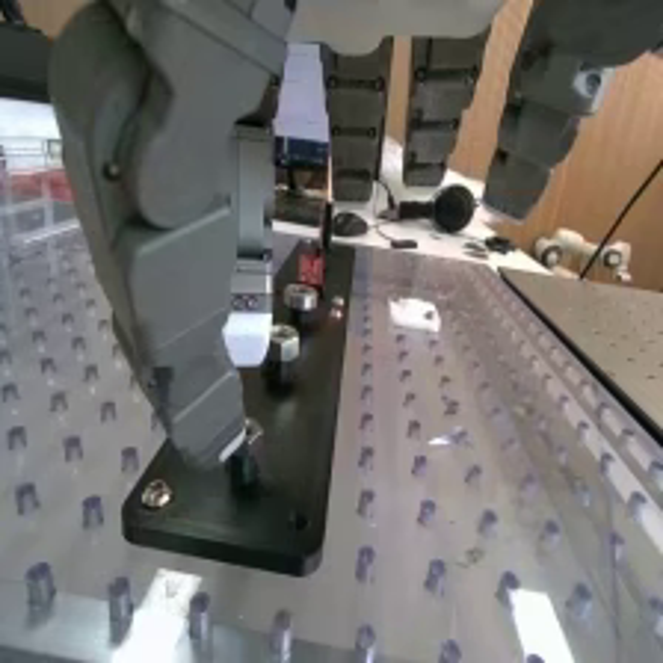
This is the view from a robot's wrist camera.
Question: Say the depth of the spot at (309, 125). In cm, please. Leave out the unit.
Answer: 112.8

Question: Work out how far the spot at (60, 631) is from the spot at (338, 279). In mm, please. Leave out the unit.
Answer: 292

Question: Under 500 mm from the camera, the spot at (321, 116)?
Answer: No.

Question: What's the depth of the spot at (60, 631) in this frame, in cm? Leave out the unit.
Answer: 11.1

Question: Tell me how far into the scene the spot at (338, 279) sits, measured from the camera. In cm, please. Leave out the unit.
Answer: 37.4

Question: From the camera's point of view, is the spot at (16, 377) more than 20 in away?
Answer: No.

